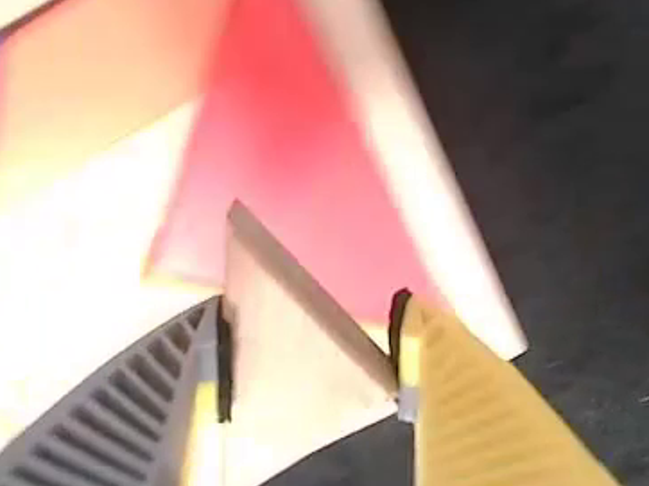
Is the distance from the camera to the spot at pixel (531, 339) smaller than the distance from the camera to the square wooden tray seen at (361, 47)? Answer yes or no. No
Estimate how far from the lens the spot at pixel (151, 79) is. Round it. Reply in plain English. From where the picture was taken, the spot at pixel (151, 79) is about 6 in away.
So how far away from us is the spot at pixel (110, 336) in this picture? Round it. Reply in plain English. In camera coordinates, the spot at pixel (110, 336) has a depth of 7 in.
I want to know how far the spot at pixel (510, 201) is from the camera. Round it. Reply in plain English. The spot at pixel (510, 201) appears at a camera distance of 7 in.
